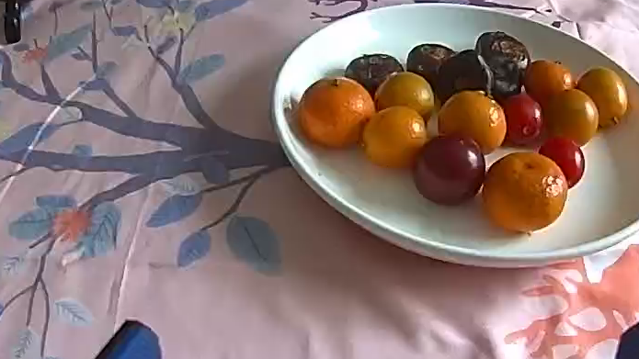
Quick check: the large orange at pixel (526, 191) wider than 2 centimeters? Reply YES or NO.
YES
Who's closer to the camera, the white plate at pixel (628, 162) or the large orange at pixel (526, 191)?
the large orange
